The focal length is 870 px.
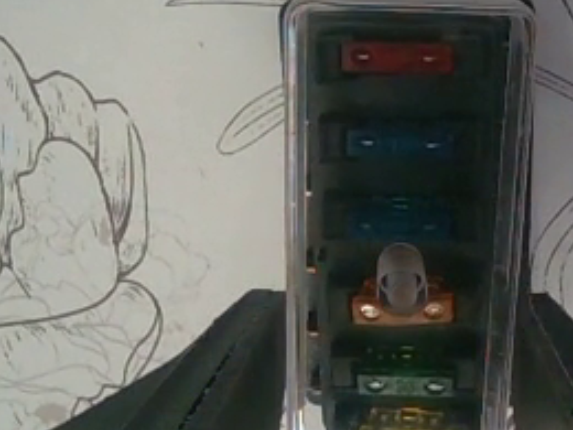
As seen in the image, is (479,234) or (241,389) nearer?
(241,389)

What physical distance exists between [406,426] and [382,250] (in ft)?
0.123

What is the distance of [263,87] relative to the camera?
19.3 cm

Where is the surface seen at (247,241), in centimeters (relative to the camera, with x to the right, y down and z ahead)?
(-0.9, 0.6, 20.7)

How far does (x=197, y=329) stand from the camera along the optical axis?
21.7cm

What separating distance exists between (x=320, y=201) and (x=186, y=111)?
0.166 feet

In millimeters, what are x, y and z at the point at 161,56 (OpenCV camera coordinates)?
(-27, -35, 196)

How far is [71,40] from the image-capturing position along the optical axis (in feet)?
0.652

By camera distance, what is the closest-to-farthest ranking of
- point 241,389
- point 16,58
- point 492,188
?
1. point 241,389
2. point 492,188
3. point 16,58

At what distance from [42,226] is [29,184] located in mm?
11

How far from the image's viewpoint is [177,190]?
0.206 metres

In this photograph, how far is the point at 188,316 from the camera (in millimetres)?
217

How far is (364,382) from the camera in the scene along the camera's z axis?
0.556 ft

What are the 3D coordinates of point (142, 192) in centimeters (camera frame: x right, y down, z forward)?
(-3.3, -0.5, 20.8)

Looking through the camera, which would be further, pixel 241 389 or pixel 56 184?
pixel 56 184

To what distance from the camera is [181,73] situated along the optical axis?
0.643 ft

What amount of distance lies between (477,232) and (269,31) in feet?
0.214

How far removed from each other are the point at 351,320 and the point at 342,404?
0.019 m

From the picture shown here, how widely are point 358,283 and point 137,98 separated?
0.070 meters

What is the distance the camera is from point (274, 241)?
0.205 meters

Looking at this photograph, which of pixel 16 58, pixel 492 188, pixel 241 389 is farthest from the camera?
pixel 16 58

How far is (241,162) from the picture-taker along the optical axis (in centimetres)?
20.0
